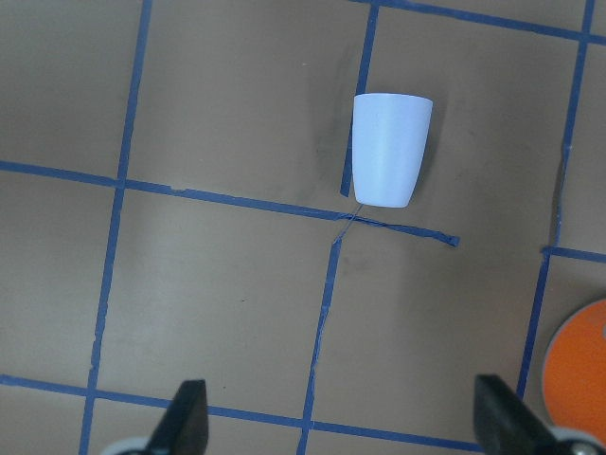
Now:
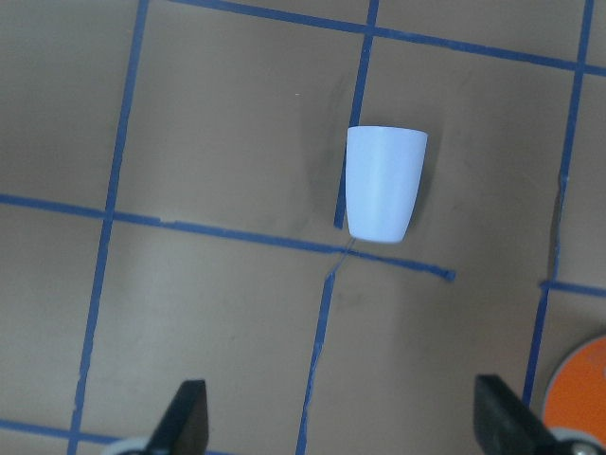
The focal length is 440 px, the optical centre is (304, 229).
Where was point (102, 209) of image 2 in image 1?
[114, 178]
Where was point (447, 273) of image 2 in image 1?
[451, 239]
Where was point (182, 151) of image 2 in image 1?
[192, 119]
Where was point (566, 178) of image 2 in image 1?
[569, 147]
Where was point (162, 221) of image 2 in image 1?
[172, 189]
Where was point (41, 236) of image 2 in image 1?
[56, 203]
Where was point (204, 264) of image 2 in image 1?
[214, 231]
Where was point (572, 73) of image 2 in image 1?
[576, 43]
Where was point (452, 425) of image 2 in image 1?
[453, 385]
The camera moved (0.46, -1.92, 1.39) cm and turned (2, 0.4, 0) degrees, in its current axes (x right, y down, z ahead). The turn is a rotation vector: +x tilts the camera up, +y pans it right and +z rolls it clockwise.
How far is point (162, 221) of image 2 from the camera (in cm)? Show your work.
Same point in image 1: (172, 189)
Lens distortion: small
With the camera's turn undone = (172, 189) rotated by (-2, -0.4, 0) degrees = (169, 204)
Parallax in y = 204 − 221 = -17 px
Pixels from centre = 204 − 229 = -25 px
Depth = (focal length × move down − pixels from centre × move ahead) ÷ parallax = (440 × (-1.92) − (-25) × 1.39) ÷ (-17) = (-844.8 − (-34.75)) ÷ (-17) = -810.05 ÷ (-17) = 47.6 cm
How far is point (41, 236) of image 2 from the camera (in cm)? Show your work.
Same point in image 1: (56, 203)
Lens distortion: small
With the camera's turn undone = (56, 203) rotated by (-2, -0.4, 0) degrees = (52, 218)
Parallax in y = 218 − 236 = -18 px
Pixels from centre = 218 − 229 = -11 px
Depth = (focal length × move down − pixels from centre × move ahead) ÷ parallax = (440 × (-1.92) − (-11) × 1.39) ÷ (-18) = (-844.8 − (-15.29)) ÷ (-18) = -829.51 ÷ (-18) = 46.1 cm
